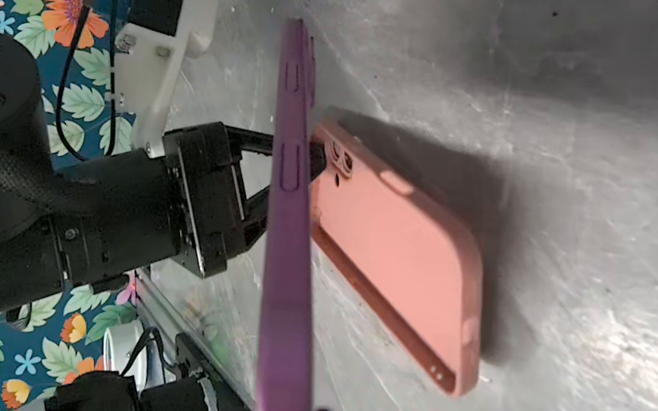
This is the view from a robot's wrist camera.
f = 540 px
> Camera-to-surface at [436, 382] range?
Roughly 10.0 inches.
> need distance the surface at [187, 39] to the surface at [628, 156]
approx 7.7 inches
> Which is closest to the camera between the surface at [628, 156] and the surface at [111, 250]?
It's the surface at [628, 156].
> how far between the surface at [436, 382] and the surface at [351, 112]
Close to 5.4 inches.
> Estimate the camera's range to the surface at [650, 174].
The surface at [650, 174] sits about 7.1 inches away.
